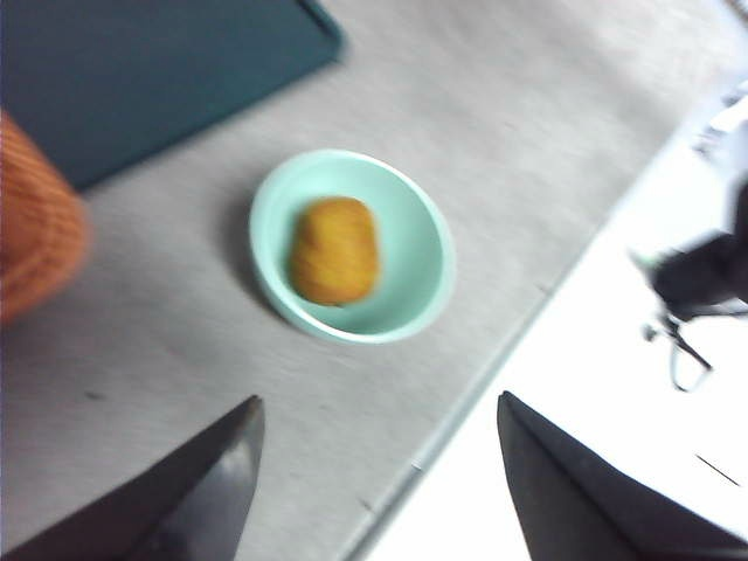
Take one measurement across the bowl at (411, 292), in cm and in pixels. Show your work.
Real span: about 12.5 cm
Edges: (250, 246), (451, 246)
Apparent span = 451 - 250 = 201 px
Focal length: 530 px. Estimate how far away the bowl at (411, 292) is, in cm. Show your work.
Depth = focal length * real span / apparent span = 530 * 12.5 / 201 = 33.0 cm
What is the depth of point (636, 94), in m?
0.598
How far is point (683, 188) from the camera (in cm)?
56.8
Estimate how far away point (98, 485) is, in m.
0.256
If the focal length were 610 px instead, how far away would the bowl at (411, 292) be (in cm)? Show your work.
Depth = focal length * real span / apparent span = 610 * 12.5 / 201 = 37.9 cm
